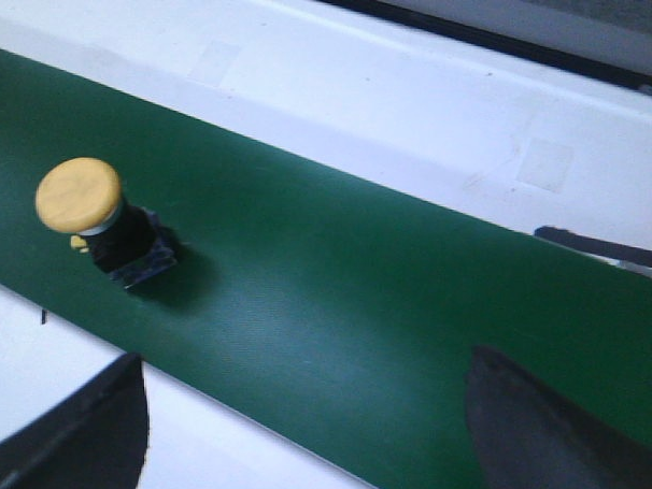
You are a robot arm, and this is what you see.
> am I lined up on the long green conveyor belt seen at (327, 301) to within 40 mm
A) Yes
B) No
B) No
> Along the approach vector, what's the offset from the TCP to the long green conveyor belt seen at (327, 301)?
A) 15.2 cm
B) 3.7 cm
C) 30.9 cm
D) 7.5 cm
A) 15.2 cm
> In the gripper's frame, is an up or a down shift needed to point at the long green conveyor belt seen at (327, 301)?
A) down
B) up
A) down
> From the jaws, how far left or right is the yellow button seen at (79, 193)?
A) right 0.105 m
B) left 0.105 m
B) left 0.105 m
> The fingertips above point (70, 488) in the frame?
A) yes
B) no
A) yes
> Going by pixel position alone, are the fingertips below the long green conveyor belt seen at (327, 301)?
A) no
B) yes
B) yes
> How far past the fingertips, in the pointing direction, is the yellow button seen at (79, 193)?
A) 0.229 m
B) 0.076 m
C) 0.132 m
C) 0.132 m
